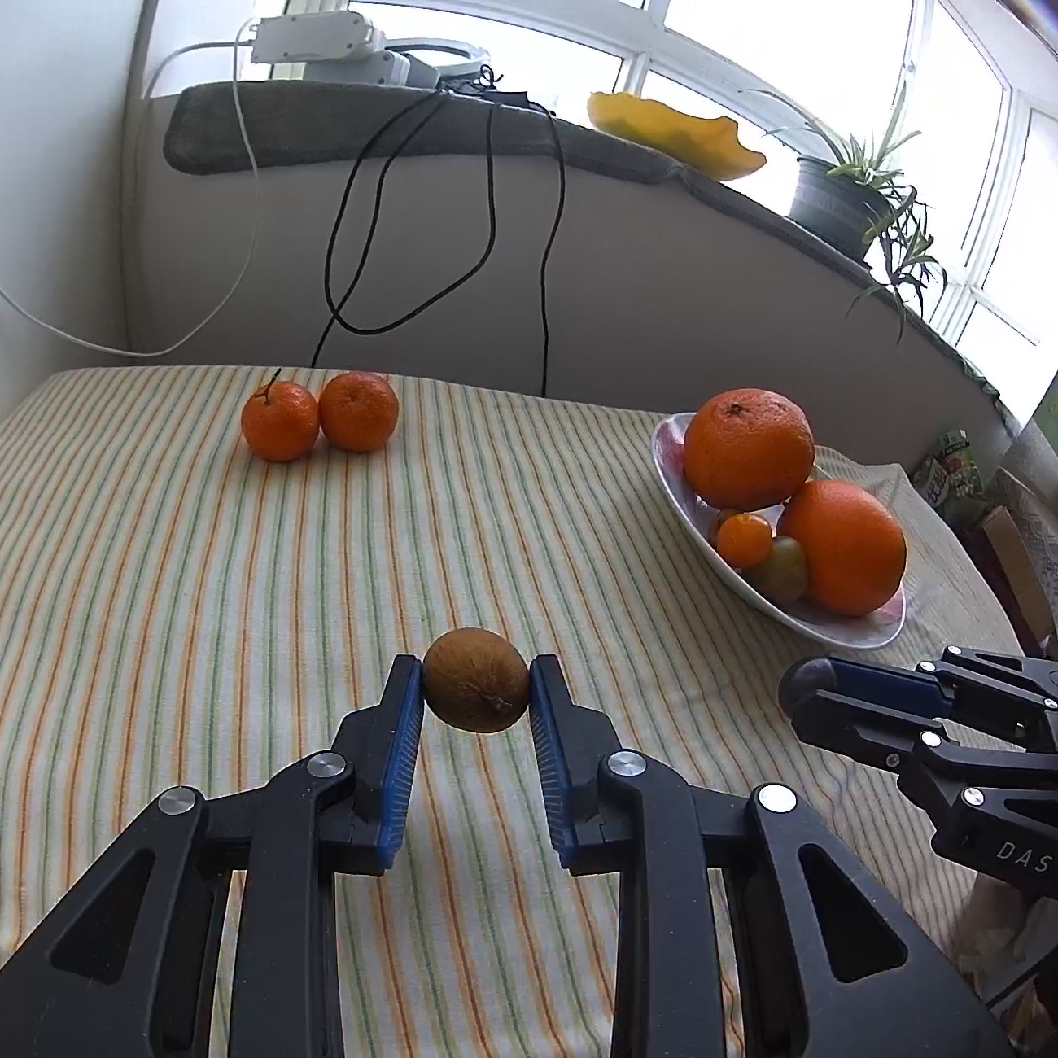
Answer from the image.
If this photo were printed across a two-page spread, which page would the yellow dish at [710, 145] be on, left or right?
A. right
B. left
A
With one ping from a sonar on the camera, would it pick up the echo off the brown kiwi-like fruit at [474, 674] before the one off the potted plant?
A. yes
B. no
A
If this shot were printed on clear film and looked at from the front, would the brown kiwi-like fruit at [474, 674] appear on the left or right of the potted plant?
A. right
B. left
B
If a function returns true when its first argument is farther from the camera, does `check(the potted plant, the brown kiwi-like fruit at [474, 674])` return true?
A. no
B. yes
B
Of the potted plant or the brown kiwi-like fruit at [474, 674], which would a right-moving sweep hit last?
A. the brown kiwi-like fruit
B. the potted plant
B
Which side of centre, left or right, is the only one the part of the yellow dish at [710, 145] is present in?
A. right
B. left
A
